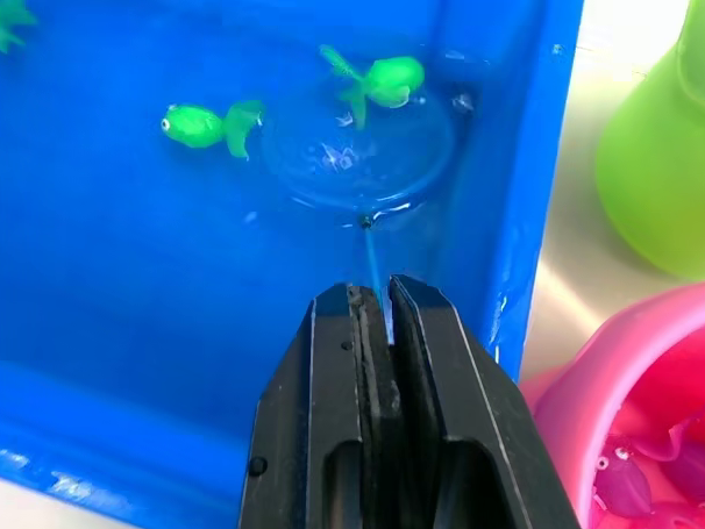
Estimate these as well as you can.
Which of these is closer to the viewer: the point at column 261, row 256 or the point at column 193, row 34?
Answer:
The point at column 261, row 256
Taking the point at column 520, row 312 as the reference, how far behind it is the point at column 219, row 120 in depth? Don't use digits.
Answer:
Eight centimetres
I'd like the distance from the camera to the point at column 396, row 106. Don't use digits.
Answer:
Eighteen centimetres
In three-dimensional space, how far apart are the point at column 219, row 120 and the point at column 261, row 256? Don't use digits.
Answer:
Six centimetres
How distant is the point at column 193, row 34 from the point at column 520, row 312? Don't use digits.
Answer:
Eighteen centimetres
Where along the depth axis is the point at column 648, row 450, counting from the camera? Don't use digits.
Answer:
Fifteen centimetres
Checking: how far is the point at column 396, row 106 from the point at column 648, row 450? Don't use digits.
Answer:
Fifteen centimetres
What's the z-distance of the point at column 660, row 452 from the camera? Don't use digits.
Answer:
Fifteen centimetres
